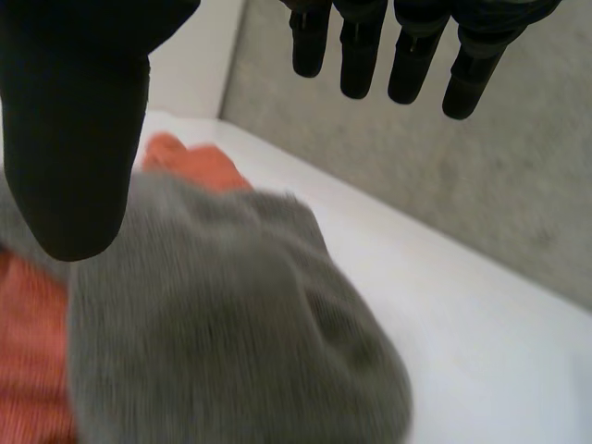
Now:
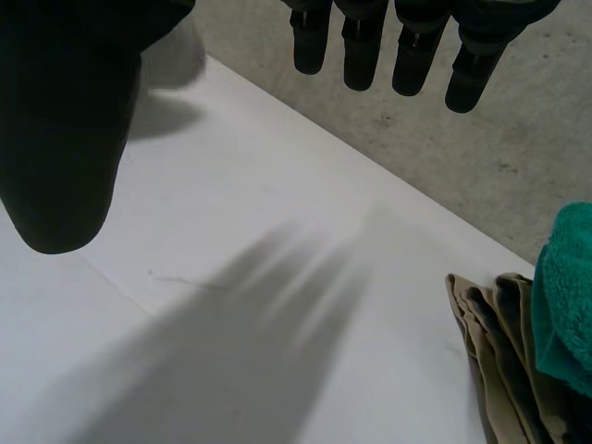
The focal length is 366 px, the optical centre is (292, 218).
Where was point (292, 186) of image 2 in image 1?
[480, 349]
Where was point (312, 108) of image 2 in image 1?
[452, 228]
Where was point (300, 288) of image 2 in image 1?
out of view
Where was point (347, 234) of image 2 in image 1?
[567, 420]
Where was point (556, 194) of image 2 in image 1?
out of view
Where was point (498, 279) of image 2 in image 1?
out of view
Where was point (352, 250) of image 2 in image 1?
out of view
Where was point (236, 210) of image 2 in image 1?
[447, 404]
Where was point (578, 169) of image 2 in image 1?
out of view
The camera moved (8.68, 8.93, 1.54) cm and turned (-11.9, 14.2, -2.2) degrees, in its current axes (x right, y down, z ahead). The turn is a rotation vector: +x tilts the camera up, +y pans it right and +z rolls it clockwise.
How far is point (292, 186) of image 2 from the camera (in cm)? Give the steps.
Same point in image 1: (480, 349)
Lens distortion: small
With the camera's turn undone = (480, 349) rotated by (11.9, -14.2, 2.2) degrees = (367, 265)
Disparity in y = 265 - 186 = 79 px
Pixels from centre = 265 - 218 = 47 px
Depth = (focal length * move down - pixels from centre * move ahead) / disparity = (366 * 8.93 - 47 * 1.54) / 79 = (3268.38 - 72.38) / 79 = 3196 / 79 = 40.5 cm
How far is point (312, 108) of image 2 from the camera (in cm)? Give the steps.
Same point in image 1: (452, 228)
Lens distortion: small
With the camera's turn undone = (452, 228) rotated by (11.9, -14.2, 2.2) degrees = (355, 157)
Disparity in y = 157 - 108 = 49 px
Pixels from centre = 157 - 218 = -61 px
Depth = (focal length * move down - pixels from centre * move ahead) / disparity = (366 * 8.93 - (-61) * 1.54) / 49 = (3268.38 - (-93.94)) / 49 = 3362.32 / 49 = 68.6 cm
